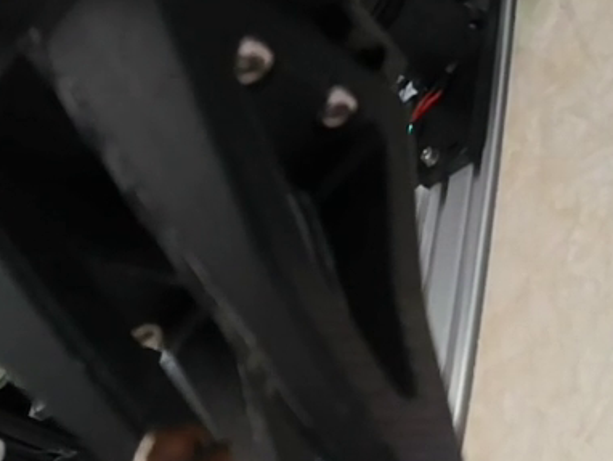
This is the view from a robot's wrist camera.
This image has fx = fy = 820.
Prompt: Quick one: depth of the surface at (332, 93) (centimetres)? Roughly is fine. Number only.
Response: 12

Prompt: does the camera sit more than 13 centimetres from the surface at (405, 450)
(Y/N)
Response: N

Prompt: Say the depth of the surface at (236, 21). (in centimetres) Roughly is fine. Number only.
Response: 11

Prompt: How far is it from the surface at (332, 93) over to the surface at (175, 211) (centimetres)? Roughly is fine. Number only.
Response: 4

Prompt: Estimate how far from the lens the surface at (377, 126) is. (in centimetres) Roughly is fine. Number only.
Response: 13

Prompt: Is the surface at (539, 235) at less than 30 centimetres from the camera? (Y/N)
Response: N

